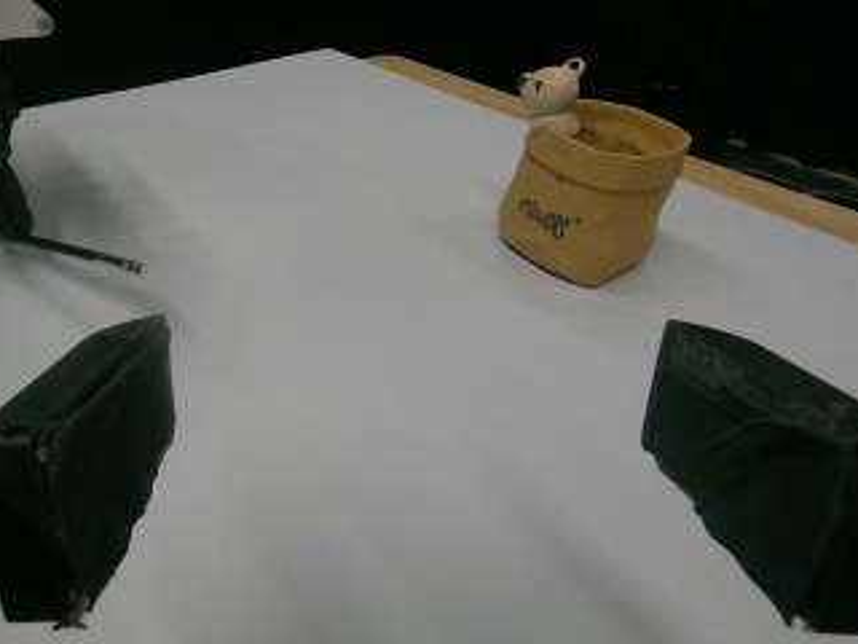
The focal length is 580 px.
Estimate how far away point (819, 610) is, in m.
0.067
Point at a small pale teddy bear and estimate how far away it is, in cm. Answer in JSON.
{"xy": [550, 92], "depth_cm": 28.5}
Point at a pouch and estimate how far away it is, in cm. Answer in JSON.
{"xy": [585, 194], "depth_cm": 28.8}
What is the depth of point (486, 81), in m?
1.650
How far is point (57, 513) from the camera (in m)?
0.062
